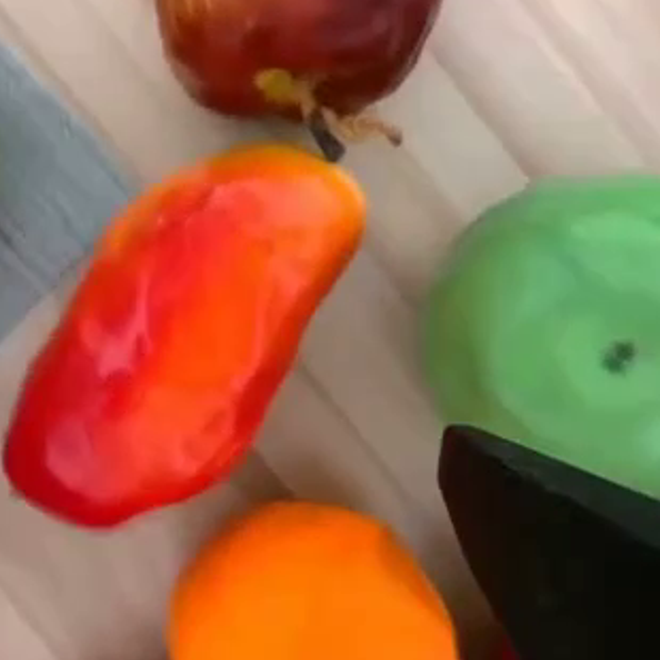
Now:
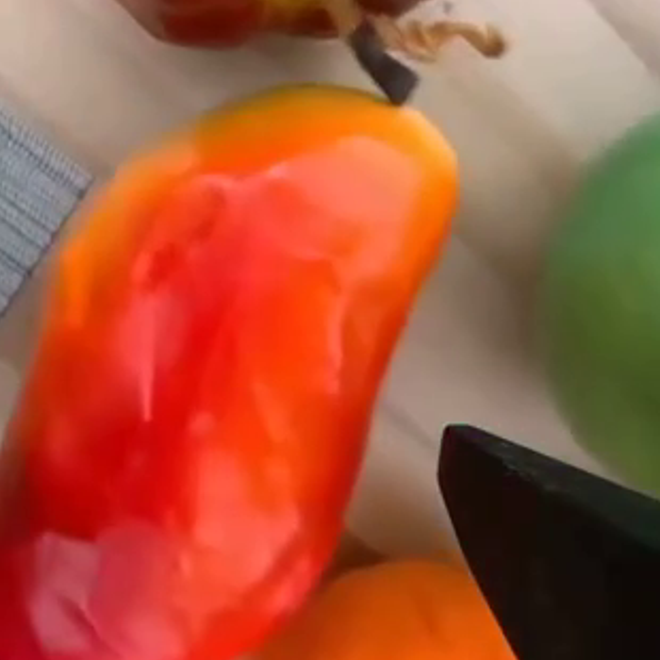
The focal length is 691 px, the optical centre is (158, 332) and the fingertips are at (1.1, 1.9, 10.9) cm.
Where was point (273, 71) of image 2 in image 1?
[264, 133]
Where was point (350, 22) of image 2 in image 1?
[307, 109]
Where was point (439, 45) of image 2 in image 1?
[362, 132]
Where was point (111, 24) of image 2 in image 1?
[170, 93]
